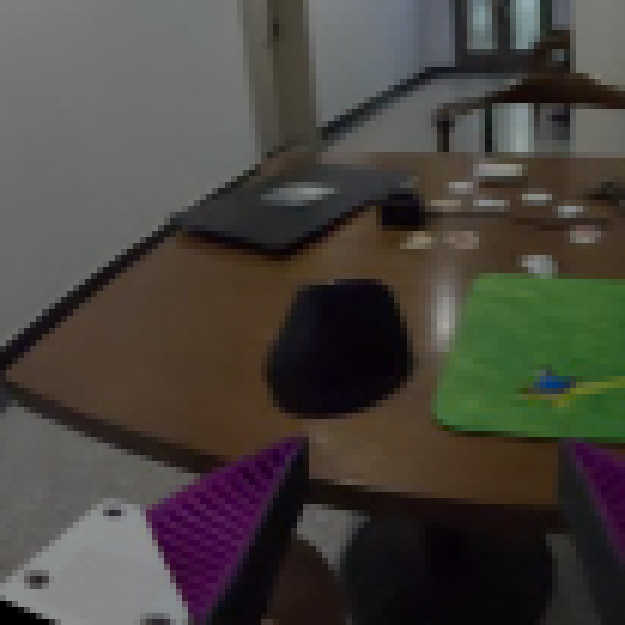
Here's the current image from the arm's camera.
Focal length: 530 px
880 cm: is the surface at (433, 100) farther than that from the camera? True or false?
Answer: false
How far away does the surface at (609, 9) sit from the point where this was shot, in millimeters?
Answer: 1291 mm
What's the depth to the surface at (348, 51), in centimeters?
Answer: 419.5 cm
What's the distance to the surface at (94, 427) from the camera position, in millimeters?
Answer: 391 mm
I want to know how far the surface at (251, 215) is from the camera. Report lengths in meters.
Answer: 0.683 m
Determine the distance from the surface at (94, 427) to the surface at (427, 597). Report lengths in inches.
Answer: 29.1 in
